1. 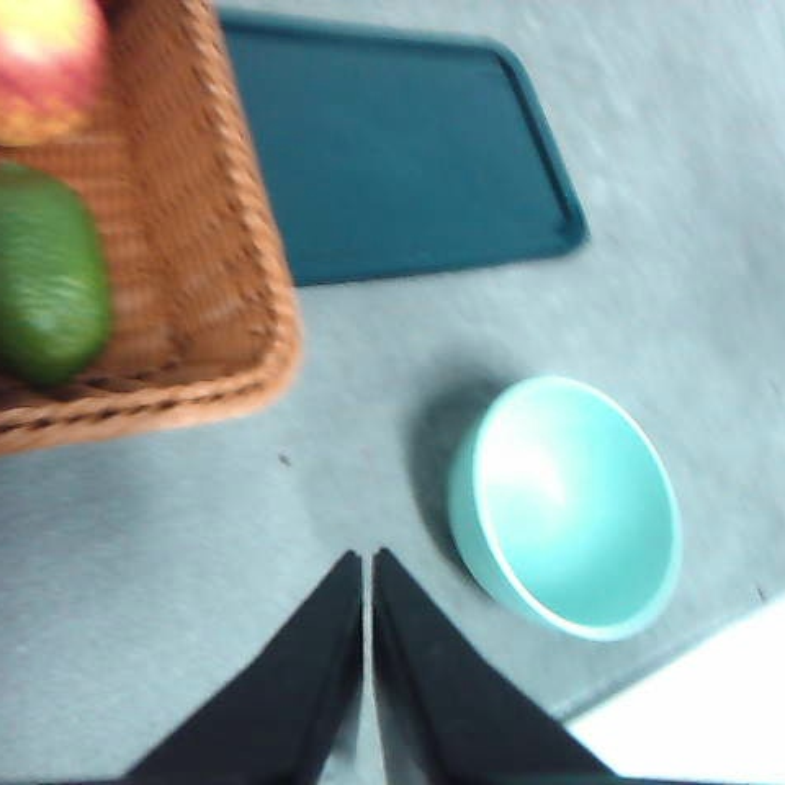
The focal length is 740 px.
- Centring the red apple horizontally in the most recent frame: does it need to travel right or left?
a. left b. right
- b. right
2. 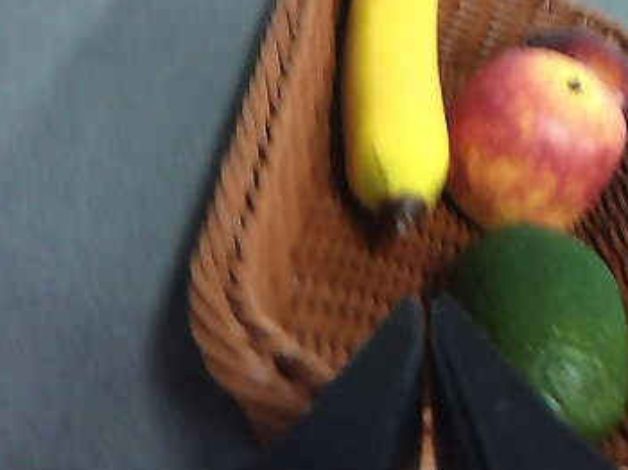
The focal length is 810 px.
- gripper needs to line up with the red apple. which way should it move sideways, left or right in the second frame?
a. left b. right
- b. right
